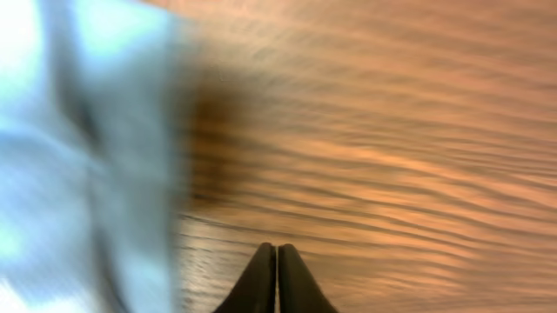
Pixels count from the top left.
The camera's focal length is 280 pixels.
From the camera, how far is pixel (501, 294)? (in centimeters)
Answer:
Estimated at 16.6 centimeters.
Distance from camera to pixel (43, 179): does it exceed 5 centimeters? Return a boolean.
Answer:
True
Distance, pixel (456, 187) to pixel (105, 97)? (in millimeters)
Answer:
Roughly 162 millimeters in a straight line.
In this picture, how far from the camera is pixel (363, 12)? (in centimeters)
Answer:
I'd say 11.4 centimeters.
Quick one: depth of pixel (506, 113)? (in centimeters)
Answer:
That's 14.1 centimeters.
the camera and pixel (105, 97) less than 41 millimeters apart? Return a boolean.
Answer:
False
